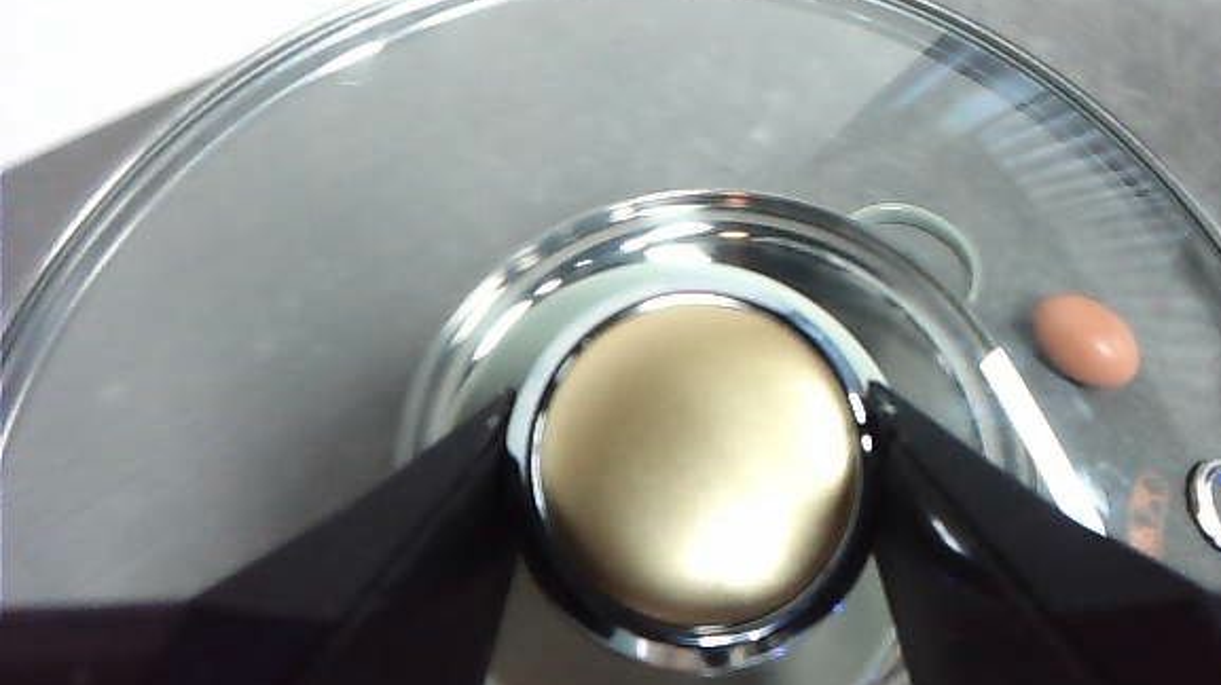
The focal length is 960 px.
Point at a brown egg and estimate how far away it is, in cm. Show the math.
Location: (1084, 337)
Opposite edges: (1068, 374), (1103, 304)
Apparent size = √((1103 - 1068)² + (374 - 304)²) = 78 px
True size ≈ 4.3 cm
Distance from the camera = focal length · true size / apparent size = 960 · 4.3 / 78 = 52.9 cm
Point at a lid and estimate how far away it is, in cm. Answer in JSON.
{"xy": [219, 347], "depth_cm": 50.3}
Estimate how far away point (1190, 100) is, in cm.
67.1
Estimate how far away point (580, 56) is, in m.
0.65
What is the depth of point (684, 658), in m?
0.10
